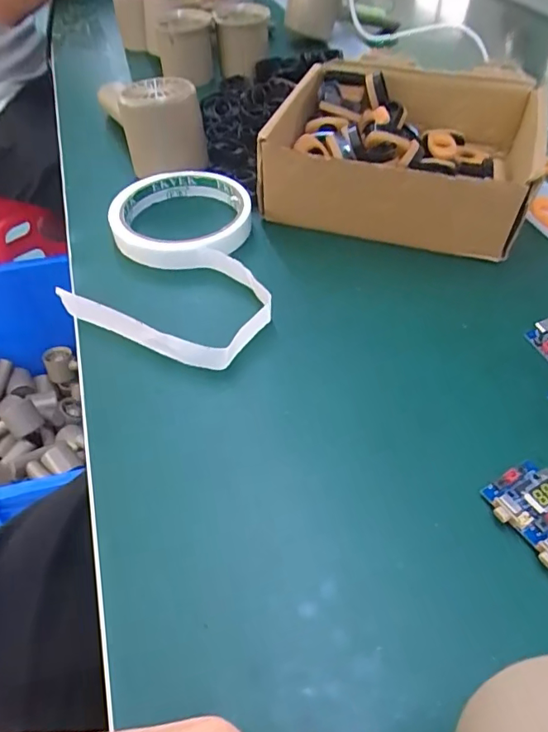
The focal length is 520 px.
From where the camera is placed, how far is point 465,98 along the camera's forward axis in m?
0.380

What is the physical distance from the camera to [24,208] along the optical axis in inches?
35.49

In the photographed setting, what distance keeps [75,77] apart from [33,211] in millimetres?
379

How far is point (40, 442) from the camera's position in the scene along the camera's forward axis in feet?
2.983

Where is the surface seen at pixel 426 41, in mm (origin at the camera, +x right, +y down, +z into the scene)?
(142, -301, 478)

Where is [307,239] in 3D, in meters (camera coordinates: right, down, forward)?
(0.023, -0.085, 0.346)

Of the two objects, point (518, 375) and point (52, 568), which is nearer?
point (518, 375)

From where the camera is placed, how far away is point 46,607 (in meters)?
0.302

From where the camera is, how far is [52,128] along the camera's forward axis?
75.4 centimetres

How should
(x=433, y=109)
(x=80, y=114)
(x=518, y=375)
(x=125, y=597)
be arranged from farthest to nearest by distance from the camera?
(x=80, y=114) → (x=433, y=109) → (x=125, y=597) → (x=518, y=375)

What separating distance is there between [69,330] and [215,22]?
26.35 inches

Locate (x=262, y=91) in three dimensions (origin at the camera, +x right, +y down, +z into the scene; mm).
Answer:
(-10, -249, 468)

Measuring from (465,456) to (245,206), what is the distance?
0.209m

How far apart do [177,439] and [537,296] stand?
225 mm

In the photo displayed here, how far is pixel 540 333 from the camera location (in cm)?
27.4

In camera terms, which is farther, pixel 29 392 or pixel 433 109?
pixel 29 392

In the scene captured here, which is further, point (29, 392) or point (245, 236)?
point (29, 392)

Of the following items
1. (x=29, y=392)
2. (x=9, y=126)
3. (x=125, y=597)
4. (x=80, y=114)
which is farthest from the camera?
(x=29, y=392)

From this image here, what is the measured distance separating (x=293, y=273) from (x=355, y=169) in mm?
73

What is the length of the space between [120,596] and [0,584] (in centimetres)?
7.6

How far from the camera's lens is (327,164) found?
0.302 metres

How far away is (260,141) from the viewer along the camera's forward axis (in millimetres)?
316

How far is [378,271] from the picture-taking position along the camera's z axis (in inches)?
12.90
